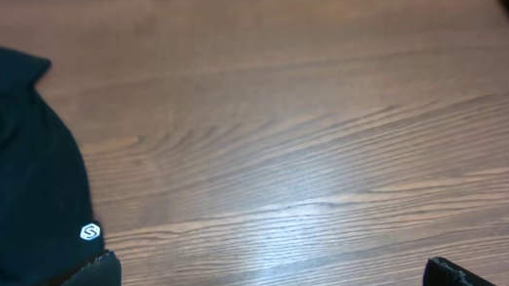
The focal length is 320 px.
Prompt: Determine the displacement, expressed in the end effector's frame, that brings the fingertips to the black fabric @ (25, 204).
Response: left by 29.2 cm, down by 14.2 cm, forward by 23.6 cm

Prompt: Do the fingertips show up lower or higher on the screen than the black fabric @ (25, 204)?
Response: lower

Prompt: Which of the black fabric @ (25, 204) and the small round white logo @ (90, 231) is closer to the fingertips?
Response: the small round white logo

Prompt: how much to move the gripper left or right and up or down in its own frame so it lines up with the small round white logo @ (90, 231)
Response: left by 20.9 cm, down by 16.6 cm

